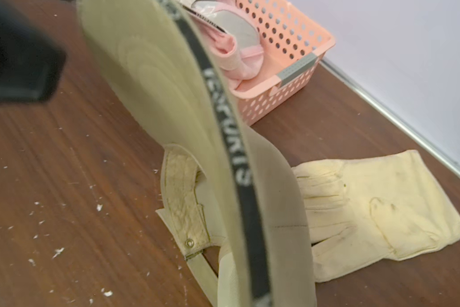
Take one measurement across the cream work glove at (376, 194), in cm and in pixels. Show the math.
Real size ~ 13.7 cm
Edges: (368, 159), (393, 259)
Size in the image = sqrt((393 - 368)**2 + (259 - 159)**2) = 103 px
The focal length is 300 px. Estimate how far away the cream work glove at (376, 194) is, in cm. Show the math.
Distance from the camera = focal length * real size / size in the image = 300 * 13.7 / 103 = 39.9 cm
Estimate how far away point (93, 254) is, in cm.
28.4
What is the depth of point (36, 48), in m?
0.081
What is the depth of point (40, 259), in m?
0.271
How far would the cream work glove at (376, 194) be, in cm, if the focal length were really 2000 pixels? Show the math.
Distance from the camera = focal length * real size / size in the image = 2000 * 13.7 / 103 = 266.0 cm
